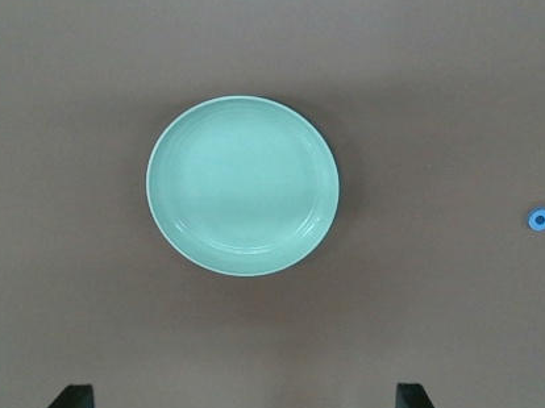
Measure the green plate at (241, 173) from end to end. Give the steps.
Real size: about 19.6 cm
Opposite edges: (176, 119), (308, 251)
Size in pixels = sqrt((308 - 176)^2 + (251 - 119)^2) = 187 px
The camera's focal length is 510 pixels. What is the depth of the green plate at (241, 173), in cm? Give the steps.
Depth = focal length * real size / size in pixels = 510 * 19.6 / 187 = 53.5 cm
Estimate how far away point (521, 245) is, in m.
0.574
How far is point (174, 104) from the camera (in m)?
0.519
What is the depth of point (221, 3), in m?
0.482
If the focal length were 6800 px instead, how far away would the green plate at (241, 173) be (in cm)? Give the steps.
Depth = focal length * real size / size in pixels = 6800 * 19.6 / 187 = 712.7 cm
